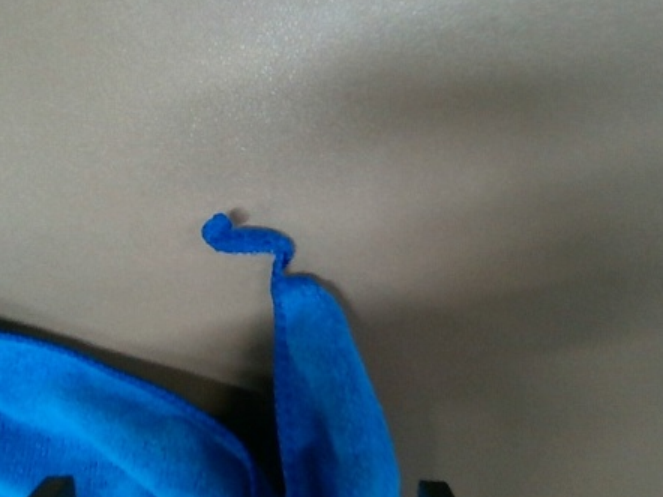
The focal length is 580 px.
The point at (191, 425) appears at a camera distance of 0.20 m.
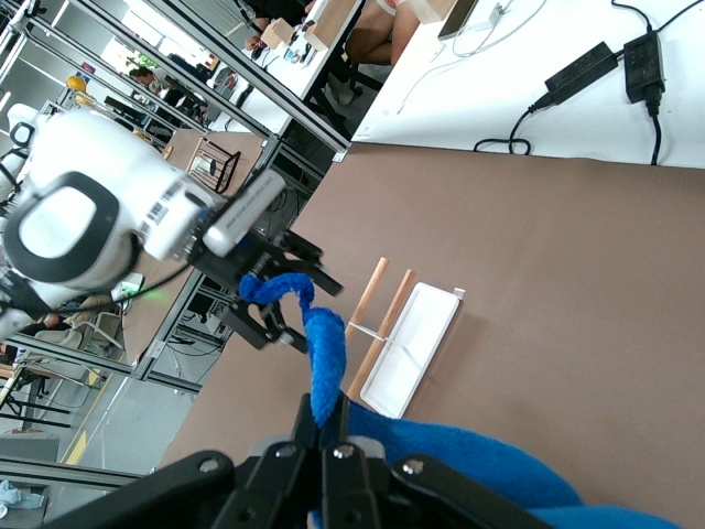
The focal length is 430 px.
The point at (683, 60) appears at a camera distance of 0.63 m.
